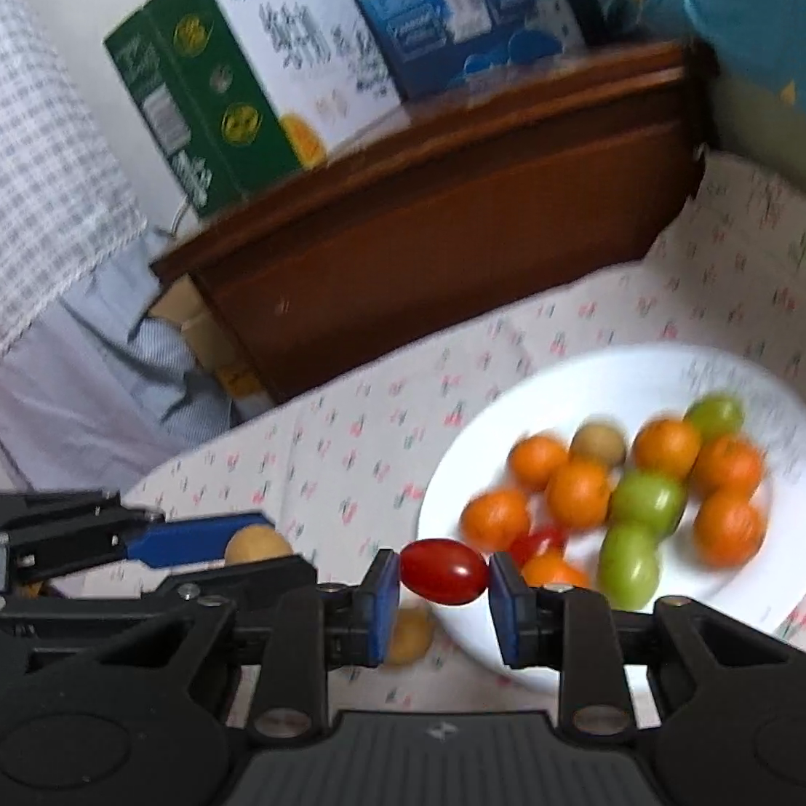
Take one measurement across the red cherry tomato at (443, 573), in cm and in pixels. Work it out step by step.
True size: about 1.8 cm
Edges: (443, 538), (443, 604)
Size in pixels = 604 - 538 = 66 px
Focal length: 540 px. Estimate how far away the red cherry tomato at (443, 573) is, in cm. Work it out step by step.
Distance = focal length * true size / size in pixels = 540 * 1.8 / 66 = 14.7 cm
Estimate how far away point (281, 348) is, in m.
0.49
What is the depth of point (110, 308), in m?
0.58
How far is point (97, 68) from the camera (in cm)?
59.4
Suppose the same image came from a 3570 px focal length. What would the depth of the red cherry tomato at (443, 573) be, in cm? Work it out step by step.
Distance = focal length * true size / size in pixels = 3570 * 1.8 / 66 = 97.4 cm
